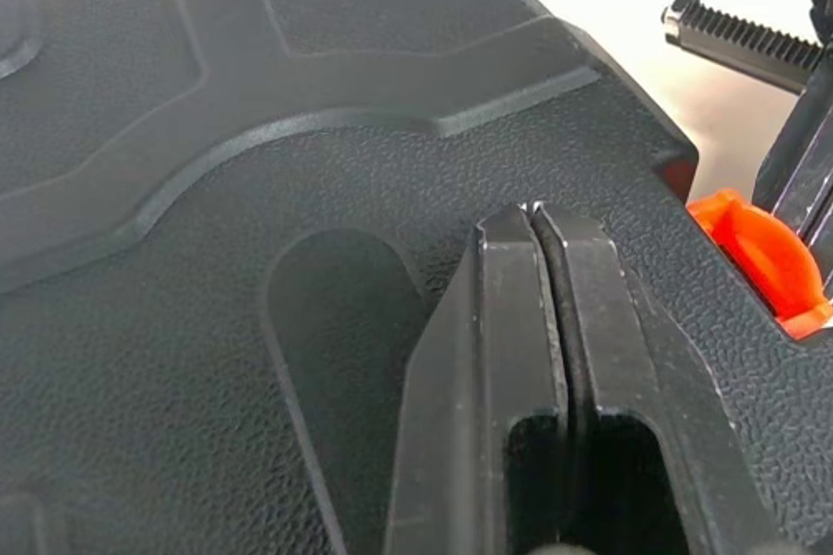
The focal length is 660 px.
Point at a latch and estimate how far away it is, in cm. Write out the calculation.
Location: (757, 264)
Edges: (718, 192), (825, 324)
Size in the image = √((825 − 718)² + (324 − 192)²) = 170 px
Real size ≈ 2.7 cm
Distance from the camera = focal length × real size ÷ size in the image = 660 × 2.7 ÷ 170 = 10.5 cm
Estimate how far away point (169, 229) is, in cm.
11.4
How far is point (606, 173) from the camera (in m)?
0.12
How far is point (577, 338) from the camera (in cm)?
6.4
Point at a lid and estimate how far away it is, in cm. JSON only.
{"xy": [280, 108], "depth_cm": 12.8}
